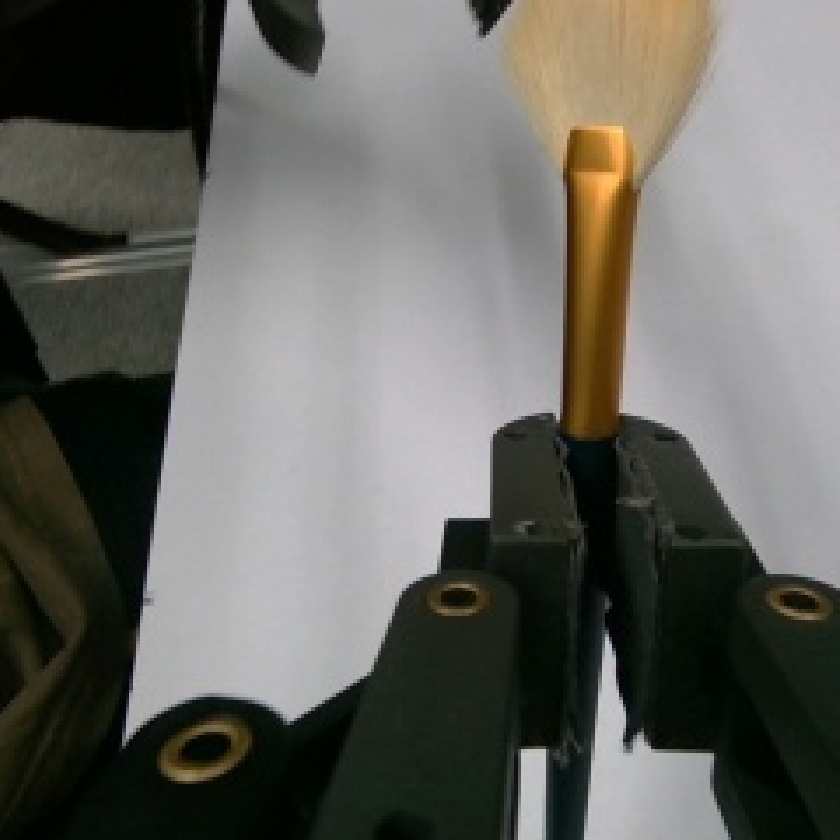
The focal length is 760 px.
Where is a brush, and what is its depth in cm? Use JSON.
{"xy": [607, 57], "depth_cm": 8.4}
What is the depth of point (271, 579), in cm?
23.2
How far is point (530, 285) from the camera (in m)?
0.293
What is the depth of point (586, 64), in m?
0.085
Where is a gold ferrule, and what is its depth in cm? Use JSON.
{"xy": [596, 162], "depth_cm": 8.3}
